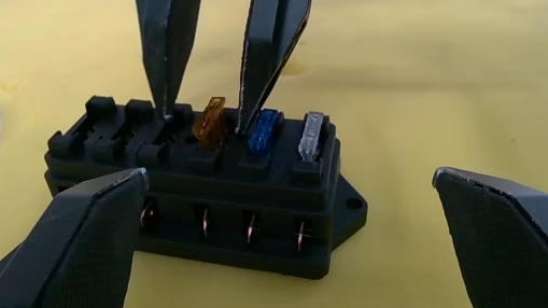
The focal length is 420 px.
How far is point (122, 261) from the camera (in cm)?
8.5
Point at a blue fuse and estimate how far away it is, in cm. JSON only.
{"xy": [262, 140], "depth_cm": 12.6}
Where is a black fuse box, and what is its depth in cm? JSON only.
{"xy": [274, 212], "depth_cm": 12.2}
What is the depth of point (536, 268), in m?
0.066
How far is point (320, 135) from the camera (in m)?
0.129
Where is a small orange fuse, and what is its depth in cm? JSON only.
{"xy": [209, 127], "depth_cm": 12.8}
